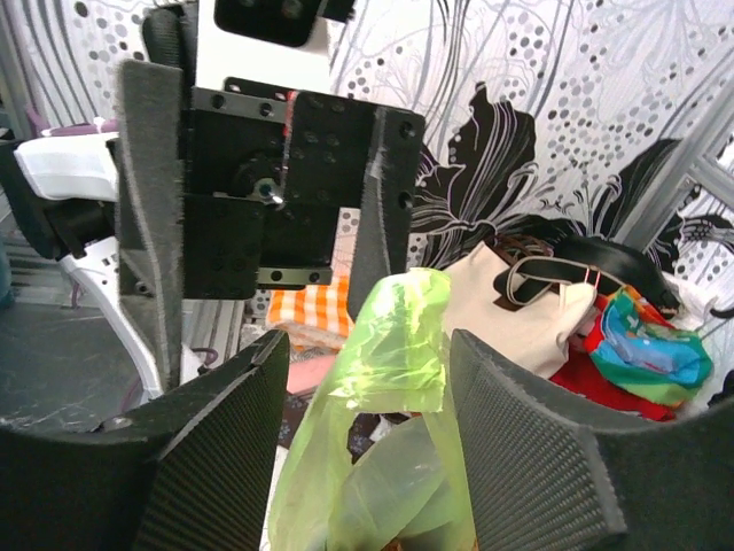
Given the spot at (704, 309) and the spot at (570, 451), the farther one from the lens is the spot at (704, 309).
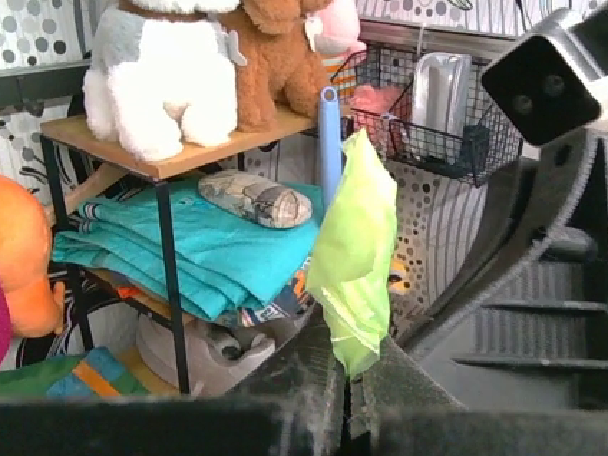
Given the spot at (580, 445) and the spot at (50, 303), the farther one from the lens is the spot at (50, 303).
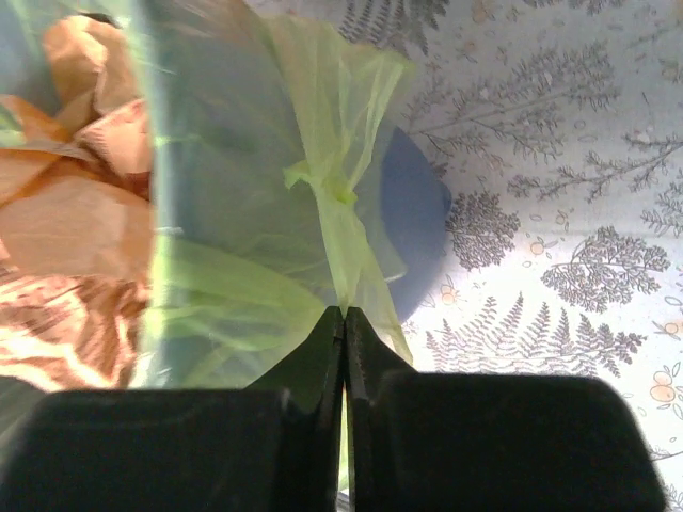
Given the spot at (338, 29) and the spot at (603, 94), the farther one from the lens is the spot at (338, 29).
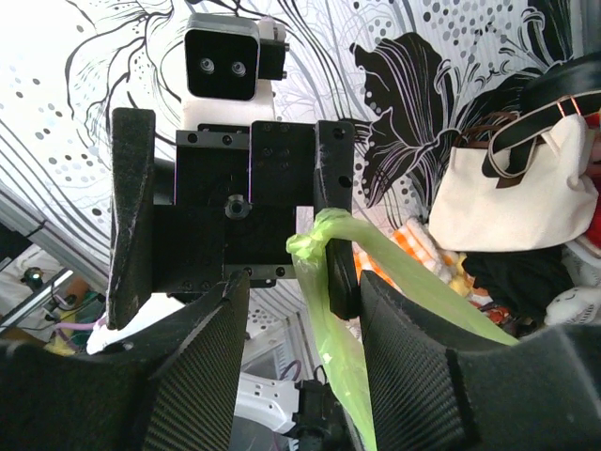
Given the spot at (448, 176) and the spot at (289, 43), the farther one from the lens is the spot at (448, 176).
